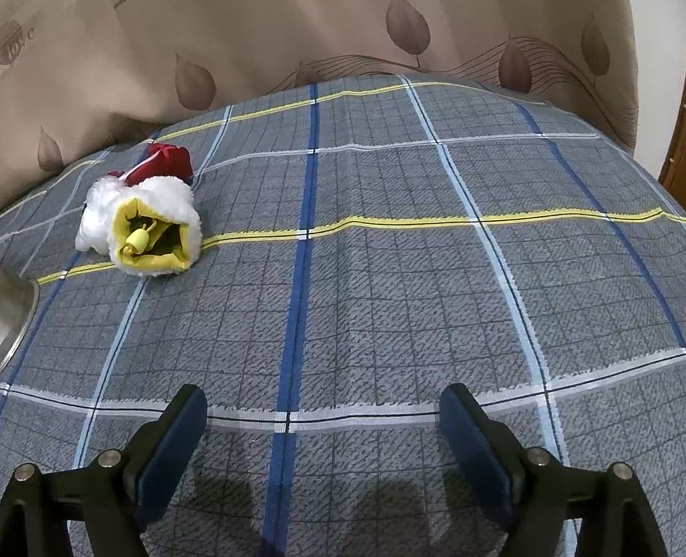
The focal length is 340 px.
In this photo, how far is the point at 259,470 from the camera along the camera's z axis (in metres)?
0.104

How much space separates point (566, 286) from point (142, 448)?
0.188m

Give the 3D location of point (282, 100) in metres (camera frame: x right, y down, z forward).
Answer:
(-0.067, -0.207, 0.345)

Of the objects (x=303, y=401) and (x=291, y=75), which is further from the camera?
(x=291, y=75)

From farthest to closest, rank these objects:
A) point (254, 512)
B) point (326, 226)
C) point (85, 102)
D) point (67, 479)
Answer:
point (85, 102) > point (326, 226) > point (254, 512) > point (67, 479)

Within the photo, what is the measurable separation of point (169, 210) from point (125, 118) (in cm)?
32.3

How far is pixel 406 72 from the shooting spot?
1.213 feet

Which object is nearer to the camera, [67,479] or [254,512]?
[67,479]

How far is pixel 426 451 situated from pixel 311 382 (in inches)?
2.05

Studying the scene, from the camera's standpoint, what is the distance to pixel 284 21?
11.46 inches

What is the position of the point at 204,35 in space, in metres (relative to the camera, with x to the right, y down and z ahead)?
(-0.154, -0.286, 0.290)

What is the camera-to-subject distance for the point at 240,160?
10.75 inches

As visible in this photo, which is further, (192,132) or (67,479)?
(192,132)

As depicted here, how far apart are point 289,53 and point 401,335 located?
14.11 inches

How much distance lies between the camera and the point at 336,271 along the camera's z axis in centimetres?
17.0

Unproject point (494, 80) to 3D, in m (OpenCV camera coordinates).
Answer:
(0.213, -0.276, 0.373)

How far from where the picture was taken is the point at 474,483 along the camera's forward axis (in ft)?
0.240

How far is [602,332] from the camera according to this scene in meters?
0.122

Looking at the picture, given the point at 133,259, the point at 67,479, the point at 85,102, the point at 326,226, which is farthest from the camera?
the point at 85,102

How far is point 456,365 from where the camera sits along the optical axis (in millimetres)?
126

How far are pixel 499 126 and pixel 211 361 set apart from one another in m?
0.293

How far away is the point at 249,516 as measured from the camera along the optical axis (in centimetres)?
9.1

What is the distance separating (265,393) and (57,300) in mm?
198
